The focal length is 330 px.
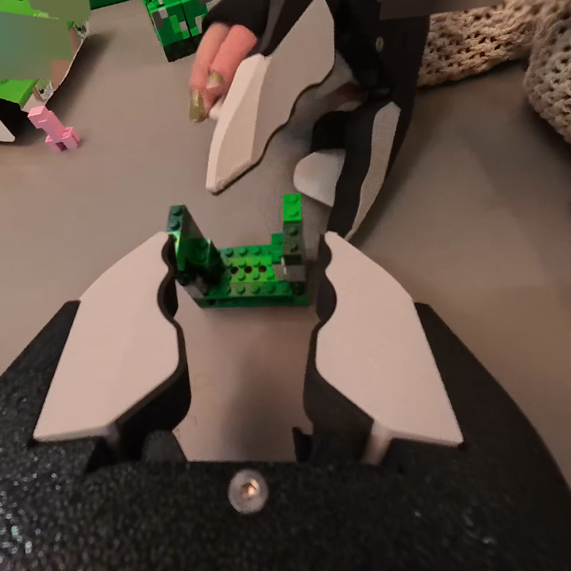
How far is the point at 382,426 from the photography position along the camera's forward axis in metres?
0.067

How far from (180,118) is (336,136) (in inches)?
6.65

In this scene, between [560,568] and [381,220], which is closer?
[560,568]

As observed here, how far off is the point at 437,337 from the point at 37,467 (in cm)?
8.6

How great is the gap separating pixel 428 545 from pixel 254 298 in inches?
5.51

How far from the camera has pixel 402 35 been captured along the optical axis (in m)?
0.167

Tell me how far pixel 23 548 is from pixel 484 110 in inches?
12.59

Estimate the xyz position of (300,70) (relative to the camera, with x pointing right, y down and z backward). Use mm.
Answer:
(5, -90, -134)

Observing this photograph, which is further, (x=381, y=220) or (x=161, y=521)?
(x=381, y=220)

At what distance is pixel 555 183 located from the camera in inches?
8.53

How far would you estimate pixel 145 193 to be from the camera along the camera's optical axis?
24.7 cm

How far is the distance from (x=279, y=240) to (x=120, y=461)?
0.432 ft

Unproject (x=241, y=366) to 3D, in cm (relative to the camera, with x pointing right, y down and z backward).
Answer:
(-2.5, 4.1, -17.8)

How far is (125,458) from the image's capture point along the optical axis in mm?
66

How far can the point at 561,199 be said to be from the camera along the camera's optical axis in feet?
0.692

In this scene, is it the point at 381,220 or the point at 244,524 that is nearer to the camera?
the point at 244,524

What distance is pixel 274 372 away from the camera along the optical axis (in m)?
0.175

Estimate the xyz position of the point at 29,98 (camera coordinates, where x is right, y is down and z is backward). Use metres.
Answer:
(-0.249, -0.181, -0.280)

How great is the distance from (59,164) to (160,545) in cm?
33.4

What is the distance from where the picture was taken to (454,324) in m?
0.181

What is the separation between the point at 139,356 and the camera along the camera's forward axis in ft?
0.240
